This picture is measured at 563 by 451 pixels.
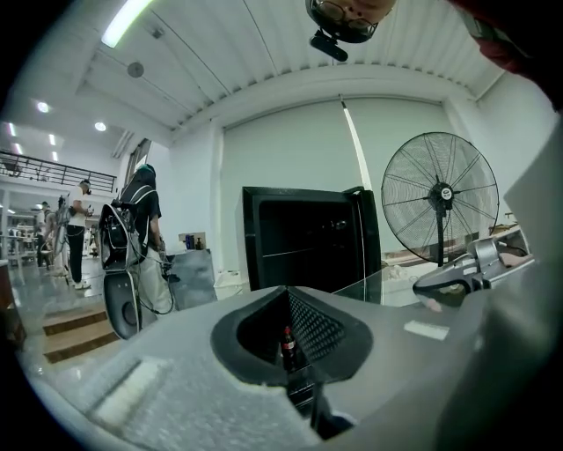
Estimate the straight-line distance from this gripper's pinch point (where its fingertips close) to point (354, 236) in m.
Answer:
0.382

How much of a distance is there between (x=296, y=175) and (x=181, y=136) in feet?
7.031

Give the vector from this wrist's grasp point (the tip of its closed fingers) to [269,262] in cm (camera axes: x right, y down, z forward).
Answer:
(-5.2, 6.6, 27.3)

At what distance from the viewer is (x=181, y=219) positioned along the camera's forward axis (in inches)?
60.49

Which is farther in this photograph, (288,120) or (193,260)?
(288,120)

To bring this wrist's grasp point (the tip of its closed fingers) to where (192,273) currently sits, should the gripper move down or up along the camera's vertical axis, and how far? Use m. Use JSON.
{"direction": "down", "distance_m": 0.452}

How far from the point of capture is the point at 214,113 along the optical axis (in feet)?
4.842

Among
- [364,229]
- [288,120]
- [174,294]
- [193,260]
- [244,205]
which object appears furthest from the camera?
[288,120]

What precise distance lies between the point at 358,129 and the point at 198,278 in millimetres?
2390

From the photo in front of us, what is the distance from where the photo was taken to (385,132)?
1.155 metres

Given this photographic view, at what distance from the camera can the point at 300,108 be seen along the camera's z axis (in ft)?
4.683

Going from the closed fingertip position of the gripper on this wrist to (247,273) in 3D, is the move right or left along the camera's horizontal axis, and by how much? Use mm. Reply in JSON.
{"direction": "left", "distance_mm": 87}

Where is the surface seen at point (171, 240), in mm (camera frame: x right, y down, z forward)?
(-1634, 264, 1569)

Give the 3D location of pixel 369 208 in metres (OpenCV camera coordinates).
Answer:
(0.271, -0.043, 0.383)

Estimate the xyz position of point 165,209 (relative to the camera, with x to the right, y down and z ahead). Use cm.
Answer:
(-183.3, -19.5, 164.9)

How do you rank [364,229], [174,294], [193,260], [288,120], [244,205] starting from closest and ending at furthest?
[244,205]
[364,229]
[174,294]
[193,260]
[288,120]

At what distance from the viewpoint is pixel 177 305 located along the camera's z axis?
87.6cm

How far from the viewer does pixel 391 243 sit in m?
1.120

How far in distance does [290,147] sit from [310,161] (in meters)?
0.305

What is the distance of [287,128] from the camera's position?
145.7cm

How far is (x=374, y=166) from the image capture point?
3.919ft

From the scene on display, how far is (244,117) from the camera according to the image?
1.595 m

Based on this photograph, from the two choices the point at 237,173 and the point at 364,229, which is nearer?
the point at 364,229

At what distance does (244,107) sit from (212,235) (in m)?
1.756

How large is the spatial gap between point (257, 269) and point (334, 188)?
1.287 m

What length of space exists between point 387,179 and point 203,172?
1917mm

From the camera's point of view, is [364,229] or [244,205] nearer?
[244,205]
